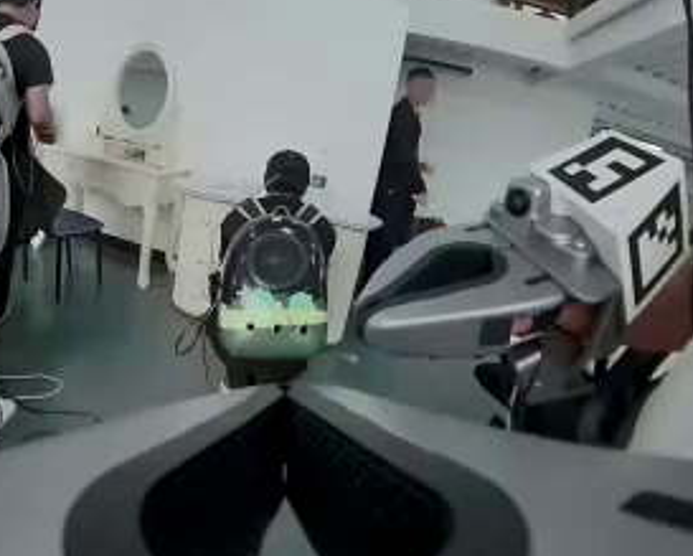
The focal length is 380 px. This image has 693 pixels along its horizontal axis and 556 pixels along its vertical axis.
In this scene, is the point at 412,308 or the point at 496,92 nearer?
the point at 412,308

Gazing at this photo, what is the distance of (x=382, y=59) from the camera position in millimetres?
2148

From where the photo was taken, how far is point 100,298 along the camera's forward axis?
201.8 cm

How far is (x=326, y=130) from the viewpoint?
2.305m

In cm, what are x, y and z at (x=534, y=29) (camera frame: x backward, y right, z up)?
(-338.4, 209.0, 251.5)

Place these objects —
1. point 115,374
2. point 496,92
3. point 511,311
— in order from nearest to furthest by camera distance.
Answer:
point 511,311
point 115,374
point 496,92

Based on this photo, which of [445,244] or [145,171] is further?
[145,171]

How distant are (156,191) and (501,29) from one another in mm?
3748

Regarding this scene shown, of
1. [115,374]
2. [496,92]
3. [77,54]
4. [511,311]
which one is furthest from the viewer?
[496,92]

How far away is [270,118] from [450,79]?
3241 mm

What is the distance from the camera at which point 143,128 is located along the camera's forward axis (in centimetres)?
236.5

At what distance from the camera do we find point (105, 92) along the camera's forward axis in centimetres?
228.5

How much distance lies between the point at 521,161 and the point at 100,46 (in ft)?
16.348

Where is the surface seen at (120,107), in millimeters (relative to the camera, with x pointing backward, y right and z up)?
(-2313, -1653, 1216)

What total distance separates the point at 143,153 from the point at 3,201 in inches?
53.78

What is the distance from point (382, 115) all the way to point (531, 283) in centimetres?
228.8

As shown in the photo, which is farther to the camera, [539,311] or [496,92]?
[496,92]

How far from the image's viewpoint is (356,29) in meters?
2.093

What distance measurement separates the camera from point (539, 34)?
3400 mm

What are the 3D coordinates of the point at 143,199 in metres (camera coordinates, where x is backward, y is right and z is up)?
(-2.140, -1.263, 0.463)

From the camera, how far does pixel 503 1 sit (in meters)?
3.461

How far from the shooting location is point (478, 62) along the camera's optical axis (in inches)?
173.36

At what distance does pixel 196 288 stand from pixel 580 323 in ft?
6.930
